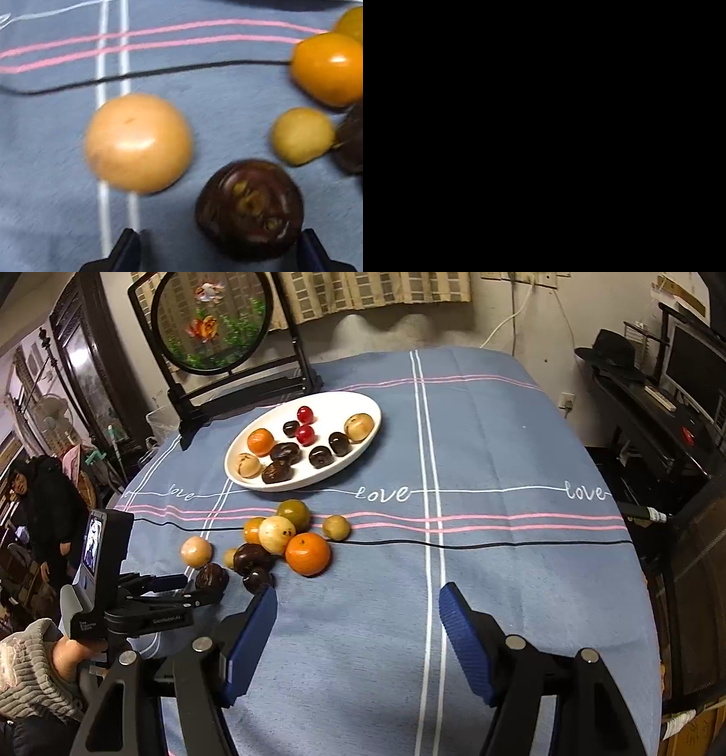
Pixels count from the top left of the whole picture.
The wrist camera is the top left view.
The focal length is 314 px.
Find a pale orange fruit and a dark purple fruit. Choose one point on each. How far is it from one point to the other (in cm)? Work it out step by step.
Pale orange fruit: pixel (139, 143), depth ≈ 11.7 cm
Dark purple fruit: pixel (250, 209), depth ≈ 11.3 cm
Difference in the image plane ≈ 4.8 cm
Depth difference = 11.7 - 11.3 = 0.4 cm
Straight-line distance = sqrt(difference in the image plane^2 + depth difference^2) = sqrt(4.8^2 + 0.4^2) = 4.8 cm
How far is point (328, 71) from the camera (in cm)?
13.9
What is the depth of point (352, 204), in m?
0.14
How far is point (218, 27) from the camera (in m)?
0.18
